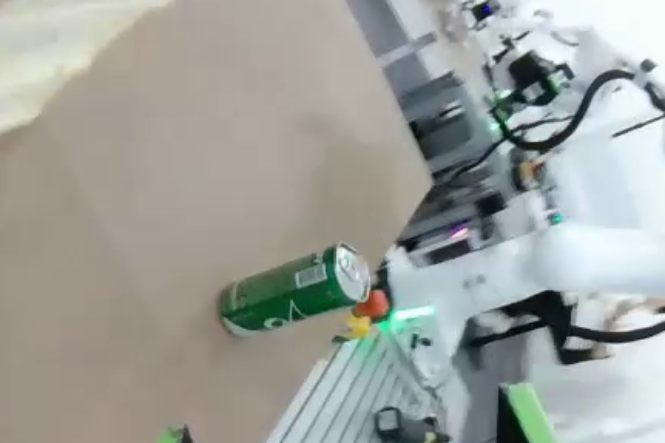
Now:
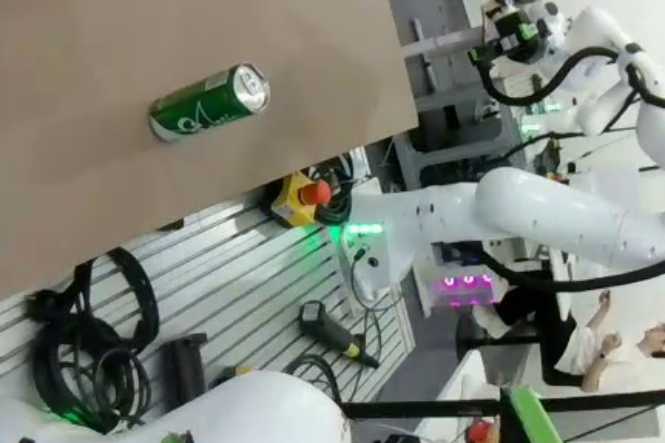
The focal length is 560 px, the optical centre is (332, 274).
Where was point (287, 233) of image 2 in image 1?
[344, 347]
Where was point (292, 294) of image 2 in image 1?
[365, 405]
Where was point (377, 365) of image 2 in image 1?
[448, 438]
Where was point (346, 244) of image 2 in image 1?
[396, 333]
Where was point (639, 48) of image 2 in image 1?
[651, 65]
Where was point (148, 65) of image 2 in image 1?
[197, 251]
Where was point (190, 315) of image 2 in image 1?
out of view
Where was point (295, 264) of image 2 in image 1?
[359, 375]
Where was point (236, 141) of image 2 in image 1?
hidden
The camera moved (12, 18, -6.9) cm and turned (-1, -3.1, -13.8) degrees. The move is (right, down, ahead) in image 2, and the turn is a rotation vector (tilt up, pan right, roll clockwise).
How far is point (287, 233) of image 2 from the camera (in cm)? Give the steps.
In image 1: (344, 347)
Lens distortion: small
Corrected for the turn = (344, 347) rotated by (1, 3.1, 13.8) degrees = (357, 342)
Disparity in y = 342 - 233 = 109 px
Pixels from centre = 342 - 274 = 68 px
Depth = (focal length × move down - pixels from centre × move ahead) / disparity = (560 × 18 - 68 × (-6.9)) / 109 = (10080 - (-469.2)) / 109 = 10549.2 / 109 = 96.8 cm
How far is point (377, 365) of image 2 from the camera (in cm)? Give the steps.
In image 1: (448, 438)
Lens distortion: too large to triangulate
Depth by eye ≈ 115.4 cm
